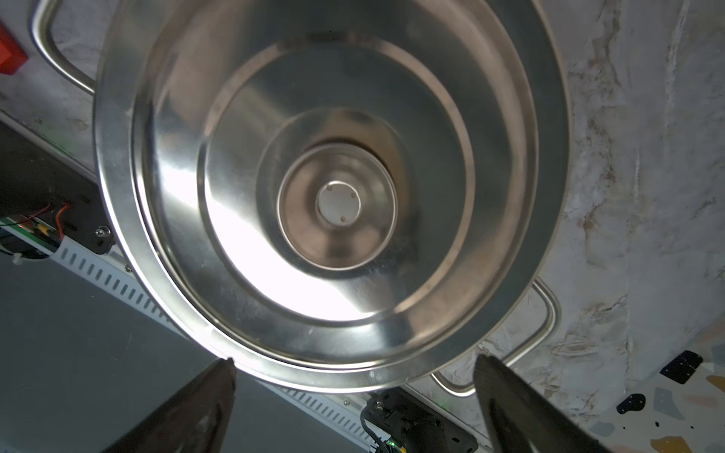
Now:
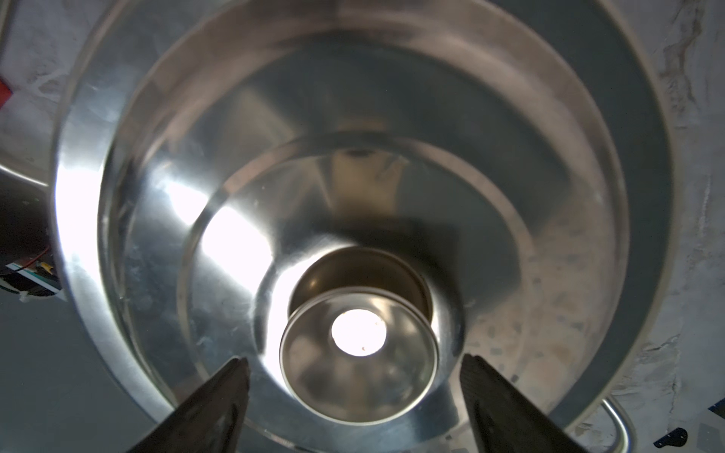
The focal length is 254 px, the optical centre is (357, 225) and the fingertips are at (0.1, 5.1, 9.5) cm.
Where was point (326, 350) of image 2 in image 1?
[313, 216]
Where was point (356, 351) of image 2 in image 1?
[337, 221]
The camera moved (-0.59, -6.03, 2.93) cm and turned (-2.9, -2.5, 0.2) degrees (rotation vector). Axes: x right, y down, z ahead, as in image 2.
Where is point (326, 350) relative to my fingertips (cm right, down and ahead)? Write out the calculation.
Match in image 1: (313, 216)
Lens distortion: small
Corrected for the turn = (313, 216) rotated by (2.9, 2.5, -0.2) degrees = (324, 203)
Shift in y = 203 − 350 = -147 px
Pixels from centre = 203 − 225 = -22 px
Depth = (focal length × move down − pixels from centre × move ahead) ÷ shift = (254 × (-6.03) − (-22) × 2.93) ÷ (-147) = (-1531.62 − (-64.46)) ÷ (-147) = -1467.16 ÷ (-147) = 10.0 cm
Right of the camera ≈ -1.2 cm
Down from the camera ≈ 4.6 cm
Offset = (right, down, depth) − fingertips = (-1.2, 4.6, 10.0) − (0.1, 5.1, 9.5) = (-1.3, -0.5, 0.5) cm
Between the fingers? maybe
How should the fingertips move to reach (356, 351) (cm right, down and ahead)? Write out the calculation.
Match in image 1: (337, 221)
Lens distortion: small
Corrected for the turn = (337, 221) rotated by (2.9, 2.5, -0.2) degrees = (348, 208)
Shift in y = 208 − 351 = -143 px
Pixels from centre = 208 − 225 = -17 px
Depth = (focal length × move down − pixels from centre × move ahead) ÷ shift = (254 × (-6.03) − (-17) × 2.93) ÷ (-143) = (-1531.62 − (-49.81)) ÷ (-143) = -1481.81 ÷ (-143) = 10.4 cm
Right of the camera ≈ 0.0 cm
Down from the camera ≈ 4.8 cm
Offset = (right, down, depth) − fingertips = (0.0, 4.8, 10.4) − (0.1, 5.1, 9.5) = (-0.1, -0.3, 0.9) cm
Between the fingers? maybe
